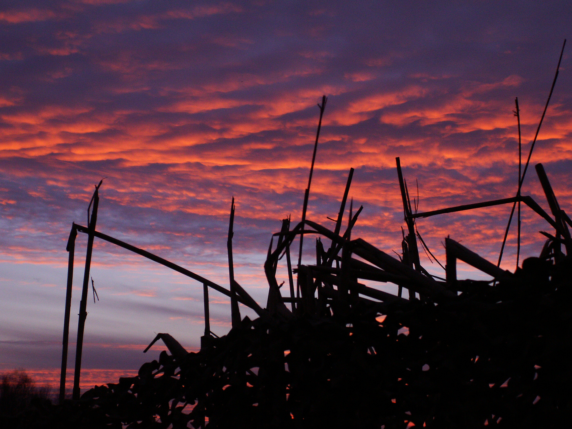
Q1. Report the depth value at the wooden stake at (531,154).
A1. 1.41m

